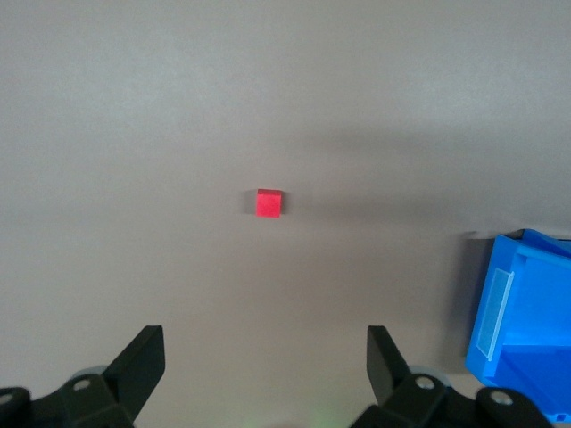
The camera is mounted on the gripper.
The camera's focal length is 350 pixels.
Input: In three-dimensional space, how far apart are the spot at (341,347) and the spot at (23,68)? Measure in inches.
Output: 25.5 inches
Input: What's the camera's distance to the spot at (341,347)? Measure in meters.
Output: 0.613 meters
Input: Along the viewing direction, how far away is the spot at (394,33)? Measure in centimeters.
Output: 47.1 centimeters
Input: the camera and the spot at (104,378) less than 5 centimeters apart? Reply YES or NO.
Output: NO
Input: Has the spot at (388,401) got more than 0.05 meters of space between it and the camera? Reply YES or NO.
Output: YES
